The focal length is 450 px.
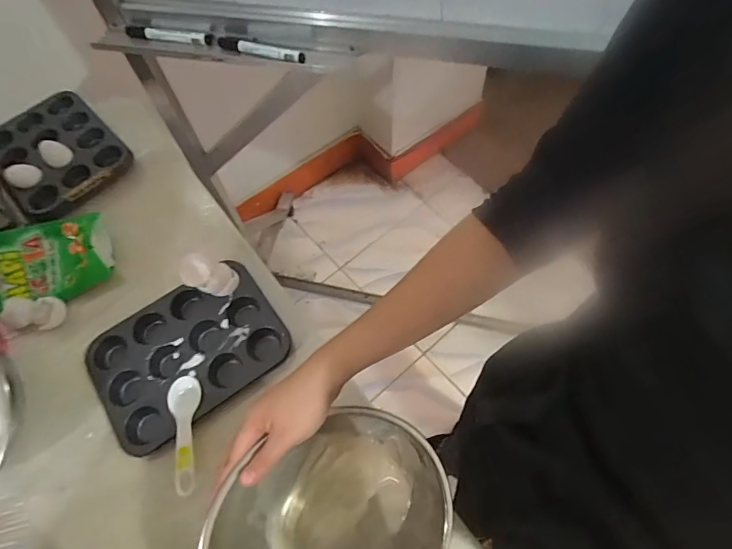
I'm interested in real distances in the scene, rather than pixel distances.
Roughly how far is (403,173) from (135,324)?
1179 millimetres

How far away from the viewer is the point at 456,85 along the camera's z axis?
1430 millimetres

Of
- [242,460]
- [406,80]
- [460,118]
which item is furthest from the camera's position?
[460,118]

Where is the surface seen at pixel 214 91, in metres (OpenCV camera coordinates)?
(-0.251, -0.304, 0.752)

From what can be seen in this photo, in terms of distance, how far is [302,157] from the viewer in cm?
149.5

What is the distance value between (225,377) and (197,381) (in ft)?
0.118

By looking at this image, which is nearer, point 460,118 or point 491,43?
point 491,43

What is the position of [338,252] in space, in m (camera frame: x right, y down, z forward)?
(-0.092, -0.073, 1.521)

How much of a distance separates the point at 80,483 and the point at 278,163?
108.7 centimetres

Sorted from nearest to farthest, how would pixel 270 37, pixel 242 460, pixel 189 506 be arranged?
1. pixel 242 460
2. pixel 189 506
3. pixel 270 37

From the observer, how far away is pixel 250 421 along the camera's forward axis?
15.34 inches

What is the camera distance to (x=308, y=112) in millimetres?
1322

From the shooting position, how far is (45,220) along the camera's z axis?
714 mm

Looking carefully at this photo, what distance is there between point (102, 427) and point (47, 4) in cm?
68.4

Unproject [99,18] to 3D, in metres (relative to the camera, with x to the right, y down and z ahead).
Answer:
(-0.413, -0.397, 0.702)

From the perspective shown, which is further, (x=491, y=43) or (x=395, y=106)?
(x=395, y=106)

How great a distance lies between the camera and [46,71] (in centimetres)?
88.0

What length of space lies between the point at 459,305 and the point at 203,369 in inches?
14.60

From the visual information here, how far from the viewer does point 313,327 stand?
145.2cm

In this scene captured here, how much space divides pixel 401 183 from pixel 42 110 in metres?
1.090

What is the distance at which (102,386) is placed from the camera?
0.612 meters

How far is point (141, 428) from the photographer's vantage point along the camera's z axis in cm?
59.5

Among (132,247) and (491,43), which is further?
(132,247)
